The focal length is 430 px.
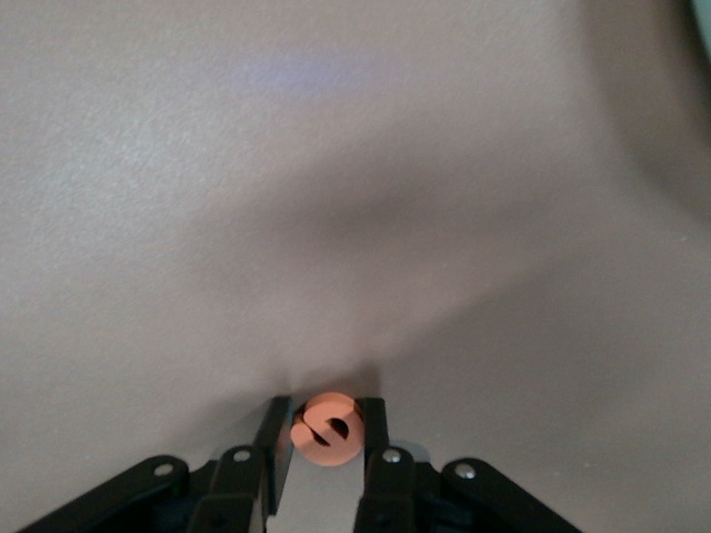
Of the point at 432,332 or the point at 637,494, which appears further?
the point at 637,494

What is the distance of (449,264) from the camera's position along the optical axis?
0.155 meters

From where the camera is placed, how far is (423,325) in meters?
0.158

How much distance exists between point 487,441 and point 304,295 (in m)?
0.093

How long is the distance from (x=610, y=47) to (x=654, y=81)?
20 millimetres

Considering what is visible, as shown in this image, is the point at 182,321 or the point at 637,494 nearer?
the point at 182,321

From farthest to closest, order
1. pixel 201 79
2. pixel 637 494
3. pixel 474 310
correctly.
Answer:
pixel 637 494
pixel 474 310
pixel 201 79

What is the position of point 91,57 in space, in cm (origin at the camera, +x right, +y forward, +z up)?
(-8.4, 13.4, 6.7)

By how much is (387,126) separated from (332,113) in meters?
0.019

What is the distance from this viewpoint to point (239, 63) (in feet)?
0.450

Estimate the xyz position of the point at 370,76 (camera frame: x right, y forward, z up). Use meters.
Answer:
(0.004, 0.141, 0.063)

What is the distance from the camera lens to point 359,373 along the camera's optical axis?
0.160m

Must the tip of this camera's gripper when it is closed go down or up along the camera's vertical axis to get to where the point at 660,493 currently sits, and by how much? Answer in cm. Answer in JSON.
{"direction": "down", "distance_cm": 3.5}

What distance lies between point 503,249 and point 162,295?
12.2 centimetres

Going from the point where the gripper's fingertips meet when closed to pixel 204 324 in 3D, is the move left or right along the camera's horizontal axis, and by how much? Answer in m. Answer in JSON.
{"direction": "left", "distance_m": 0.044}

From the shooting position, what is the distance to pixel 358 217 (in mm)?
149

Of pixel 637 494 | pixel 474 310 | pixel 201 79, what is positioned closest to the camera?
pixel 201 79

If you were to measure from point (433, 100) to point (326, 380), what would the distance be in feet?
0.348

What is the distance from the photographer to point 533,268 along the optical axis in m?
0.157

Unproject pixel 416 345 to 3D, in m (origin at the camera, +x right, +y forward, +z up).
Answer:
(0.021, 0.160, -0.029)

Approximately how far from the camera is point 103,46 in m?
0.134

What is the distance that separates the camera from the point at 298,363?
6.22 inches

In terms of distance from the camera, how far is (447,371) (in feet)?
0.534

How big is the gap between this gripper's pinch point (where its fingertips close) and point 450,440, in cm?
4.8

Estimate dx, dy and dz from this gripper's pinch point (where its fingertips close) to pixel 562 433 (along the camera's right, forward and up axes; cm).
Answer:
(9.3, 0.8, -0.7)

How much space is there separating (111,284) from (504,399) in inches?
5.93
